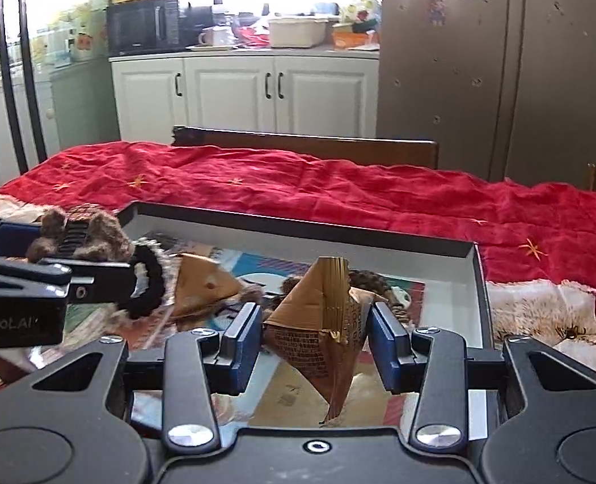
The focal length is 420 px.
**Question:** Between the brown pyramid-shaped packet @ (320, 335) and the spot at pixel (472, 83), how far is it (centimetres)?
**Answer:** 126 cm

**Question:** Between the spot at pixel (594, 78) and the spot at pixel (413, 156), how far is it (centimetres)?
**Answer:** 93 cm

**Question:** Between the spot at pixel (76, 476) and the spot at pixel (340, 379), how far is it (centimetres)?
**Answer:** 9 cm

